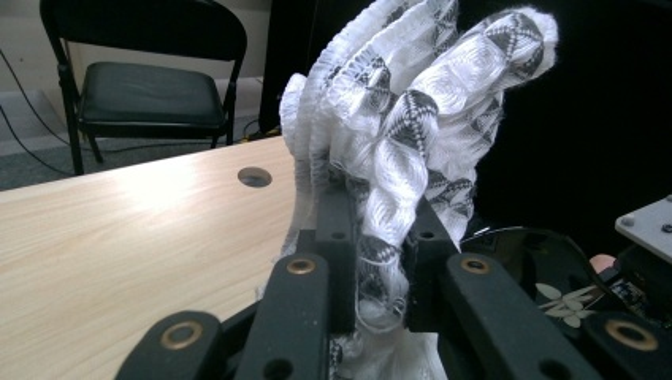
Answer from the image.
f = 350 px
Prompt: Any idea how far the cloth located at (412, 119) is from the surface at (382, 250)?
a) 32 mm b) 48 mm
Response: a

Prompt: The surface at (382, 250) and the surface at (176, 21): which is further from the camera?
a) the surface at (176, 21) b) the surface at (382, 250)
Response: a

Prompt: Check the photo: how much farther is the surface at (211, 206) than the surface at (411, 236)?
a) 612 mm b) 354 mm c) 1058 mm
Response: b

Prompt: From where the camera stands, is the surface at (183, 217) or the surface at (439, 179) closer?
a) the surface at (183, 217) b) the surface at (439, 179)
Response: b

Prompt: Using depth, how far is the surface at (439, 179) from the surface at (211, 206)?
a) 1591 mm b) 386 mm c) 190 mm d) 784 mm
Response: b

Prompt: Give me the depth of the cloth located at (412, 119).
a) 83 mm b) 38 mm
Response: a

